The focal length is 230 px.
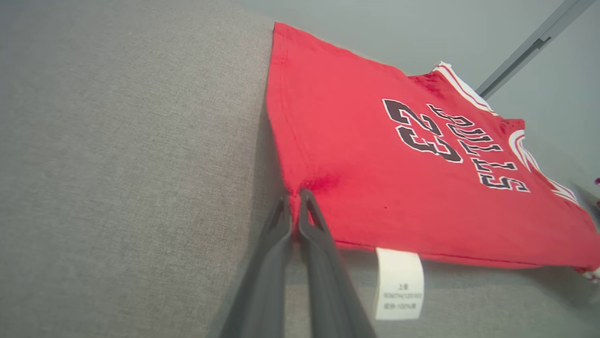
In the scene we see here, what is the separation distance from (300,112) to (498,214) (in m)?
0.213

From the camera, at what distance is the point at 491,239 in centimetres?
18.8

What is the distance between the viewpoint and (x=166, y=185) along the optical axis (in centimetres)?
15.0

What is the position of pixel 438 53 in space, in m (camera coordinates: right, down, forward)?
(0.409, -0.371, 0.663)

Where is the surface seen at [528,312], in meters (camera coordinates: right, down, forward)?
(0.202, 0.118, 0.190)

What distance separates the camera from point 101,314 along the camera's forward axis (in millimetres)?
112

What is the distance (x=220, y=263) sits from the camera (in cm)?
13.9

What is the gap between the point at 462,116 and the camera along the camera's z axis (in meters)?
0.336

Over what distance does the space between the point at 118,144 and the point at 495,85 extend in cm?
97.8

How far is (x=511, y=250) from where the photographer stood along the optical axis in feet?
0.619

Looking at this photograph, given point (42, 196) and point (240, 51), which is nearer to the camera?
point (42, 196)

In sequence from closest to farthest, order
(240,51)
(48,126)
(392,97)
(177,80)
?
(48,126), (177,80), (240,51), (392,97)

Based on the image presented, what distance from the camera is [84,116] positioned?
0.516ft

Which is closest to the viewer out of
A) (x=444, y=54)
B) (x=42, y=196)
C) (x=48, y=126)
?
(x=42, y=196)

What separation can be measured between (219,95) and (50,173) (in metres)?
0.130

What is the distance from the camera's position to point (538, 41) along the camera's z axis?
601 millimetres

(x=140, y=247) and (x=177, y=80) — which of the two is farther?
(x=177, y=80)

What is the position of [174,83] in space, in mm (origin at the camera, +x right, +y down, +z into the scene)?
(-110, -84, 198)

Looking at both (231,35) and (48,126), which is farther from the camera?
(231,35)

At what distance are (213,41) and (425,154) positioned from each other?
263mm

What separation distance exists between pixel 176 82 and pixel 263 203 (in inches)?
5.35

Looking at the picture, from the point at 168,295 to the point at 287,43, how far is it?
0.299 meters

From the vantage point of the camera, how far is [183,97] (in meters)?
0.192
